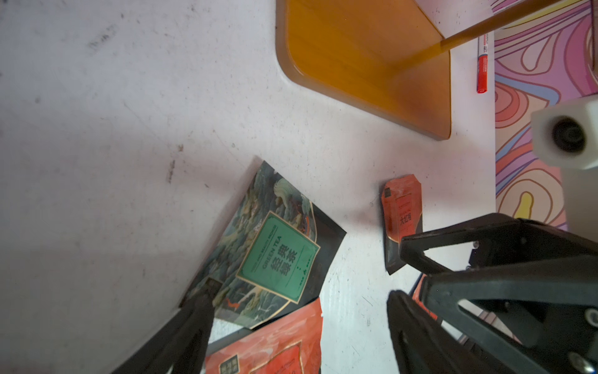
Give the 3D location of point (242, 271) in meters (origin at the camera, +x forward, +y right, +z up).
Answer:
(0.115, -0.031, -0.045)

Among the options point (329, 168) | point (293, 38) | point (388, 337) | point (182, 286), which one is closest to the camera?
point (182, 286)

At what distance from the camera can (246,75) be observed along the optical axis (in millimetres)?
120

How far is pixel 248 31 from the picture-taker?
0.121 metres

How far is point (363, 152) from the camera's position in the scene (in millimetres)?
189

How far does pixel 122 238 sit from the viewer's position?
86mm

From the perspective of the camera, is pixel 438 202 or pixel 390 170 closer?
pixel 390 170

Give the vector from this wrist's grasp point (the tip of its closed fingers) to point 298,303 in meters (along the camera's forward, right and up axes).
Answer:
(0.044, -0.001, -0.024)

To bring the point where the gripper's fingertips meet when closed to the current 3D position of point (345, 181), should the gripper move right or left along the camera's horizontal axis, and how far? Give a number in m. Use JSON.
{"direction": "right", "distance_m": 0.038}

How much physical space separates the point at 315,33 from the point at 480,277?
170mm

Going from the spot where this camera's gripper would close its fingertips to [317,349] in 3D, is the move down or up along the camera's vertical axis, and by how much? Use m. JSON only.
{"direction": "down", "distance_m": 0.059}

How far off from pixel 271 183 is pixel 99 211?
7.6 cm

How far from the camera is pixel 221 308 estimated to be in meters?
0.109

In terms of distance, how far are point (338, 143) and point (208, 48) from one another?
0.343ft

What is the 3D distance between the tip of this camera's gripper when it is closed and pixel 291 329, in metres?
0.054

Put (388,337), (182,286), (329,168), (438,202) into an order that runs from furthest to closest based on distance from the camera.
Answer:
(438,202) → (388,337) → (329,168) → (182,286)

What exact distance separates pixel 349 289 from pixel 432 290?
7.0cm

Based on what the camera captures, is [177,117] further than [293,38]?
No

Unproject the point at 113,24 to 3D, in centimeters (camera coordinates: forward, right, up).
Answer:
(8.5, -7.6, 6.1)

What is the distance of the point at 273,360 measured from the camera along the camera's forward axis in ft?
0.415

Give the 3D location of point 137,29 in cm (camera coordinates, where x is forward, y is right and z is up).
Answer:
(9.0, -7.0, 6.2)

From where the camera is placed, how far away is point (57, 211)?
0.246 ft

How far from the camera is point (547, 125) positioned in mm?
120

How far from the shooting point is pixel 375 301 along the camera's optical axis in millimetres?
198

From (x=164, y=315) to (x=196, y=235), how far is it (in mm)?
35

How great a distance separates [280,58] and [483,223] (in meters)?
0.184

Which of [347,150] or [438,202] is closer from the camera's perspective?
[347,150]
